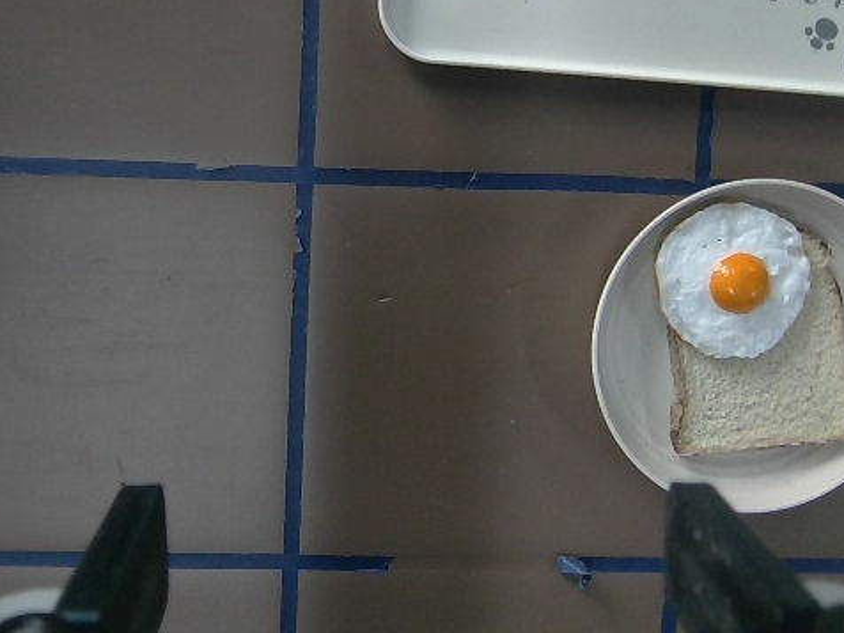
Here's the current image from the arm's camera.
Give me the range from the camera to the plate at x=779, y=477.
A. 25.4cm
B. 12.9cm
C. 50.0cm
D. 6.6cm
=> C
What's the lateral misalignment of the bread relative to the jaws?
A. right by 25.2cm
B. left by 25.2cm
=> A
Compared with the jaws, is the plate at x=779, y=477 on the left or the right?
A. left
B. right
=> B
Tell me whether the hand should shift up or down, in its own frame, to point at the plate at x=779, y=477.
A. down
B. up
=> A
